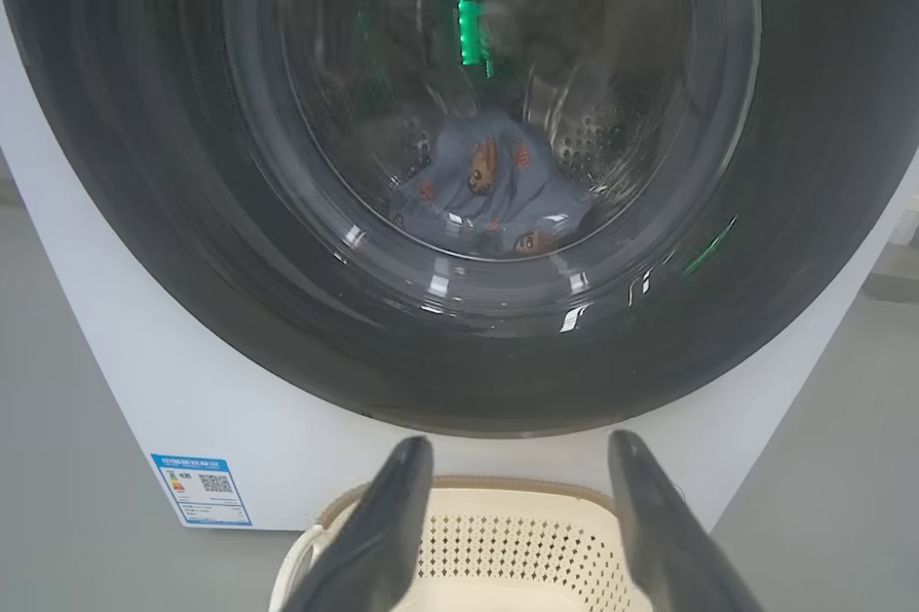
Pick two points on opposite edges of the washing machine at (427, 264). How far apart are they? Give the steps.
True size: about 57.1 cm
Endpoints: (52, 264), (870, 264)
Size in the image = 870 - 52 = 818 px
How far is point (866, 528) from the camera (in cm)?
63.5
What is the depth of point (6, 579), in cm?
44.3
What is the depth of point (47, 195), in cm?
29.1
